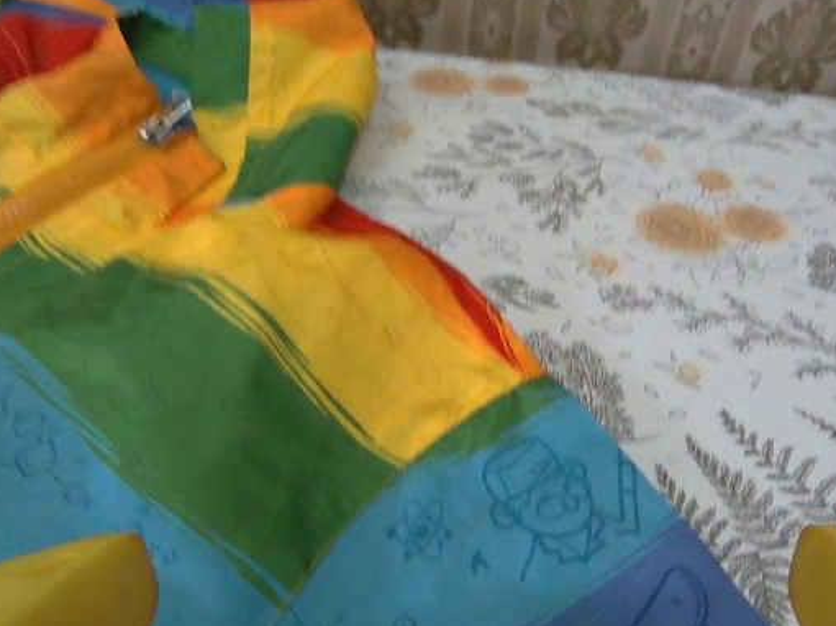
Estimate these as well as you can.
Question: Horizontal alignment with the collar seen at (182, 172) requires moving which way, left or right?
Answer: Hmm, left.

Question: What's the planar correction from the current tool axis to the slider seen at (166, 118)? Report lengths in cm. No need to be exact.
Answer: Go 13 cm left and 3 cm up.

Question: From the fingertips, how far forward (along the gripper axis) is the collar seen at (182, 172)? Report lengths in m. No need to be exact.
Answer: 0.21 m or so.

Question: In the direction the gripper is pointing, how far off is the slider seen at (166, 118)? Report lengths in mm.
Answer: About 224 mm along the axis.

